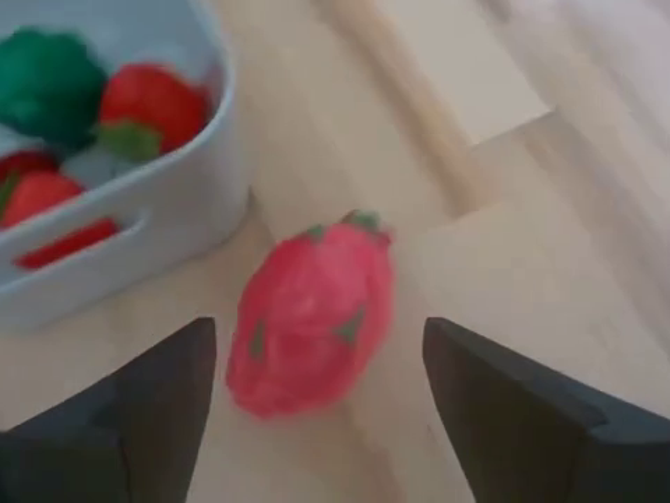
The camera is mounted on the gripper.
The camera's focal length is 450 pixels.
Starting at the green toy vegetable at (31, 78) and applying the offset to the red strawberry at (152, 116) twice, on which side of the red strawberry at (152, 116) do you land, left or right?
right

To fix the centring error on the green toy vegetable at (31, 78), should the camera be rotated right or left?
left

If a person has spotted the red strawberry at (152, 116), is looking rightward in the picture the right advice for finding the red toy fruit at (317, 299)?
yes

